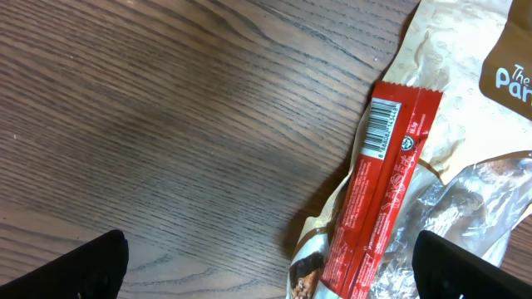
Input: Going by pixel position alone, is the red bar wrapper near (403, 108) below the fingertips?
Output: No.
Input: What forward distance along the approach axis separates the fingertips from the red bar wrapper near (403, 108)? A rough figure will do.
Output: Roughly 7cm ahead of the tips.
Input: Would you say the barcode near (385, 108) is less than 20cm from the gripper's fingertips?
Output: Yes
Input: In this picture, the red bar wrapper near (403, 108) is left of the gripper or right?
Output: That's right.
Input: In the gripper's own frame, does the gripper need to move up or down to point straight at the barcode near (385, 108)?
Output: Move up.
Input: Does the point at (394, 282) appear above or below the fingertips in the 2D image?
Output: The point at (394, 282) appears below the fingertips in the 2D image.
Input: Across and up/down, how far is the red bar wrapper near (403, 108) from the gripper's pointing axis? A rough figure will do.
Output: The gripper should go 7cm right and 3cm up.
